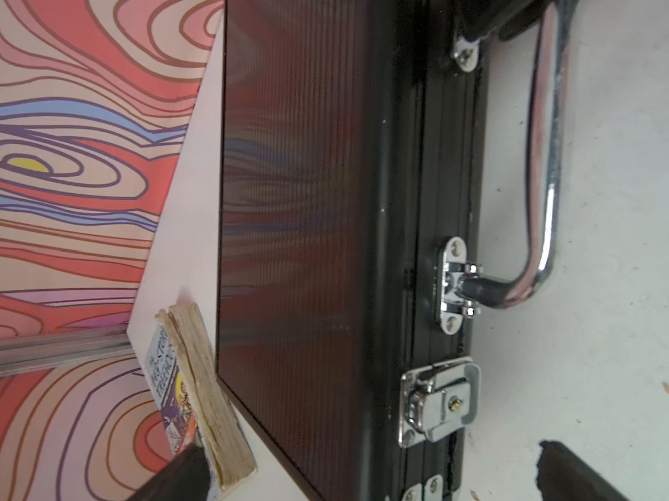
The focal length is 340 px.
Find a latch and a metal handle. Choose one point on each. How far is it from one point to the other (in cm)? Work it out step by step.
Latch: pixel (441, 388), depth ≈ 12.7 cm
Metal handle: pixel (497, 294), depth ≈ 11.4 cm
Difference across the image ≈ 3.7 cm
Depth difference = 12.7 - 11.4 = 1.3 cm
Straight-line distance = sqrt(difference across the image^2 + depth difference^2) = sqrt(3.7^2 + 1.3^2) = 3.9 cm
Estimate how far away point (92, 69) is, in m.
0.364
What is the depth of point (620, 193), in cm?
16.6
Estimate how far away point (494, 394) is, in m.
0.203
